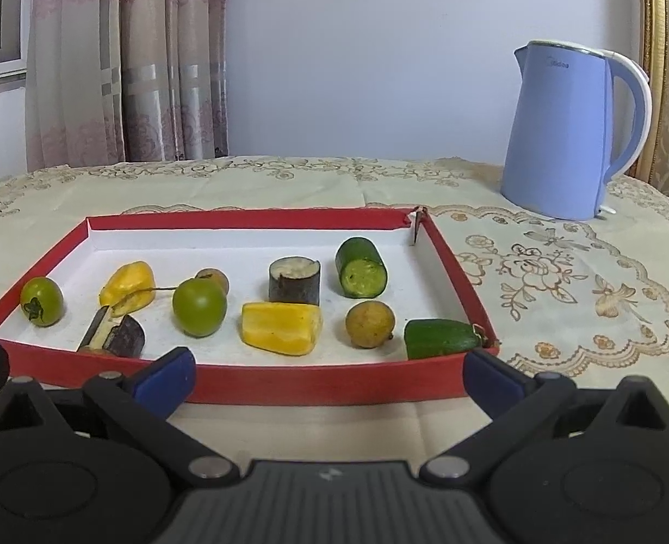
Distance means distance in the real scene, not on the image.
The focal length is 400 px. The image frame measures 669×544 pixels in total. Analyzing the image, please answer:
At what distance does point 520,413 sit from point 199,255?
0.31 meters

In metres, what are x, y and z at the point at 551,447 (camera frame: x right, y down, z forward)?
(0.037, 0.030, 0.058)

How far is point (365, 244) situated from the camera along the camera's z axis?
11.79 inches

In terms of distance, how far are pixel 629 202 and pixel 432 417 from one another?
0.60 meters

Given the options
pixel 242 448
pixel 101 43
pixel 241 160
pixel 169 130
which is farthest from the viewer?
pixel 169 130

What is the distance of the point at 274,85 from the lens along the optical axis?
1212mm

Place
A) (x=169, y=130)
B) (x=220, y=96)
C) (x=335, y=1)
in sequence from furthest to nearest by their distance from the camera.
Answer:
1. (x=220, y=96)
2. (x=335, y=1)
3. (x=169, y=130)

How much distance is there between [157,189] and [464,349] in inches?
17.82

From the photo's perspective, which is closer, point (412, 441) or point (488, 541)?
point (488, 541)

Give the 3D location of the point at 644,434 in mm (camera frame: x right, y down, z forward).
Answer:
(58, 31, 55)

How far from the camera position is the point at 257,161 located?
0.62 metres

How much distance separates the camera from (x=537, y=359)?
0.24 meters

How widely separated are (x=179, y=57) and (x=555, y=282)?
3.558 feet

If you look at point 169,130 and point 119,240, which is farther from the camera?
point 169,130

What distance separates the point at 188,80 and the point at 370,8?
1.856 ft

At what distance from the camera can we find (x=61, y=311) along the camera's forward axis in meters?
0.24

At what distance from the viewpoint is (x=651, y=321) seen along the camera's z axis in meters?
0.27

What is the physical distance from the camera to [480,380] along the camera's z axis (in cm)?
11.3

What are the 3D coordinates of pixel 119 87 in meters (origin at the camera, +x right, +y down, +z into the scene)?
(-0.515, -0.437, 0.801)

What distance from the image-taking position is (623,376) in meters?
0.22

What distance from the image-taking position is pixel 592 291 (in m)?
0.31

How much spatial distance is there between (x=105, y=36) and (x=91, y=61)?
0.07 meters

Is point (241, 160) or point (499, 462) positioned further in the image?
point (241, 160)
